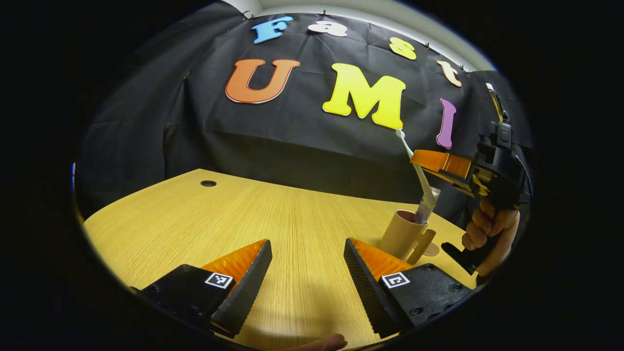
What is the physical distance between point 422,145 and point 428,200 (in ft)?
1.740

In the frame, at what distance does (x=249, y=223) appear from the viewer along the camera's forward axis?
0.283m

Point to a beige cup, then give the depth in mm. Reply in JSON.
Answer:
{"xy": [400, 235], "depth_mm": 212}

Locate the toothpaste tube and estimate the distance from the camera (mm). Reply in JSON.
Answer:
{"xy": [425, 210], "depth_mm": 197}

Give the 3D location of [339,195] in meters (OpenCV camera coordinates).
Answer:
(0.119, 0.074, 0.626)

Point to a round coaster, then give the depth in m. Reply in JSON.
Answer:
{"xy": [432, 250], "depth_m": 0.262}

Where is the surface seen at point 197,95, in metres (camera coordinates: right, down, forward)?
(-0.472, -0.397, 0.432)

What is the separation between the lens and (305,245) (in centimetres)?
25.7

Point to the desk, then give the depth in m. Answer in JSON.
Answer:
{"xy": [243, 219], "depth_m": 0.292}

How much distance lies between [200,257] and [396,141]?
2.346ft

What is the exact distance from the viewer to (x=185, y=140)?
487 millimetres

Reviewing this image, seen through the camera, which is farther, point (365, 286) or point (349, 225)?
point (349, 225)

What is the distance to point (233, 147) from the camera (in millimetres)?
536

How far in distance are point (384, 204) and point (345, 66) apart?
0.703 metres

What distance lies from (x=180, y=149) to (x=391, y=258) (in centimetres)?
75.8

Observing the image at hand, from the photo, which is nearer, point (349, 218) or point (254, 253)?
point (254, 253)

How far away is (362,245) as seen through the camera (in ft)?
0.427

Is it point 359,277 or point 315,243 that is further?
point 315,243

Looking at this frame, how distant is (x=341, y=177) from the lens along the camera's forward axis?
23.78 inches

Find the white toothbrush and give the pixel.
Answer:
[424,183]

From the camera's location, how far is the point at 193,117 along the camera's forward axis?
1.517ft

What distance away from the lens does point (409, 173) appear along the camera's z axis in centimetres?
60.5
